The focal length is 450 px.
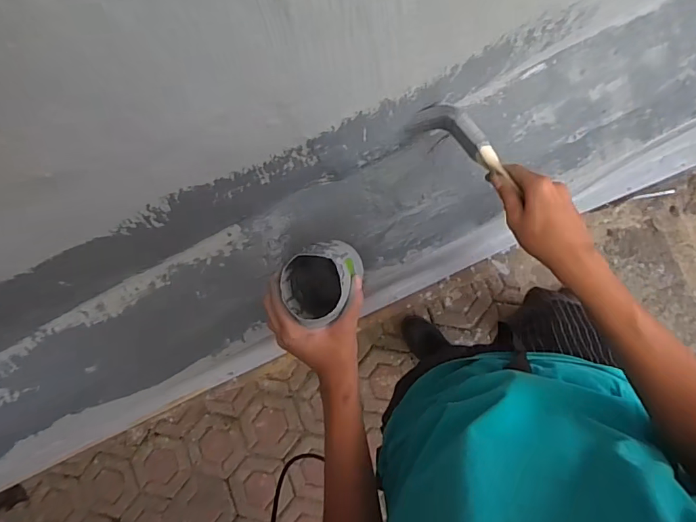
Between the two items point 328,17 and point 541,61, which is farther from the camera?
point 541,61

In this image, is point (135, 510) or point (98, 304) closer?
point (98, 304)

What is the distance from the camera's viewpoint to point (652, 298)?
135.5 centimetres

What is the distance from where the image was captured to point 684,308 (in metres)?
1.343

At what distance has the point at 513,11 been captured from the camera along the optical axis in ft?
1.303

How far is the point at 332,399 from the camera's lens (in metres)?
0.488

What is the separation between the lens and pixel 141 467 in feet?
5.446

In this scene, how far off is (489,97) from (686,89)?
24.8 cm

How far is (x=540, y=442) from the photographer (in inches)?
15.14

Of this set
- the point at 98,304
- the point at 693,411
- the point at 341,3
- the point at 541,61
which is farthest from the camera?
the point at 98,304

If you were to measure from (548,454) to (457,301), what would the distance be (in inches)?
43.04

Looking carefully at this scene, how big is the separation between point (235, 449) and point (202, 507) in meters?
0.242

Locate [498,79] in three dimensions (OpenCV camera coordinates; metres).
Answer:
(0.181, -0.218, 0.542)

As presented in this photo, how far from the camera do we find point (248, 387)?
1582 mm

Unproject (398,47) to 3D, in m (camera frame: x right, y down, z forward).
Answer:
(0.039, -0.167, 0.354)

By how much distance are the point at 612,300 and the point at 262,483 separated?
145.7cm

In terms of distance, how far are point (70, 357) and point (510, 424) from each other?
62.0cm

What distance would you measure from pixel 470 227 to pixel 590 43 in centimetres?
26.7

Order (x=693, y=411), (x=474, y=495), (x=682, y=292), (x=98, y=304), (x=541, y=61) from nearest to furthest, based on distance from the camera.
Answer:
(x=474, y=495), (x=693, y=411), (x=541, y=61), (x=98, y=304), (x=682, y=292)

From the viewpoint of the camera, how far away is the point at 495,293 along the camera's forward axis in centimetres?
143.6

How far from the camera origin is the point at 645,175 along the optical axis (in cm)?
128.9

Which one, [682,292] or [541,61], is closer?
[541,61]

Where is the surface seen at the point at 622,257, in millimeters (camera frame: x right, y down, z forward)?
(837, -11, 1379)
